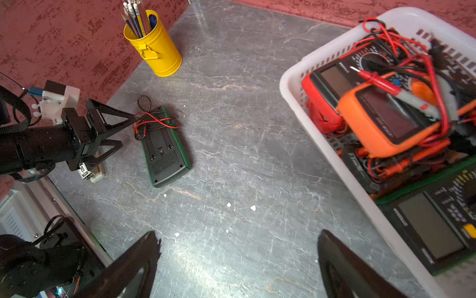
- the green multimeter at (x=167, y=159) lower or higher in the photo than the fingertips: higher
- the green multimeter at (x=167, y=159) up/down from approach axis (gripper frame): 9.5 cm down
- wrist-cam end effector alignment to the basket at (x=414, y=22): 29.5 cm to the right; 13.6 cm up
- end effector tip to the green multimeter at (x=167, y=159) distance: 29.9 cm
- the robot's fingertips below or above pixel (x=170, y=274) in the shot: above
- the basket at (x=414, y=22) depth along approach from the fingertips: 27.3 cm
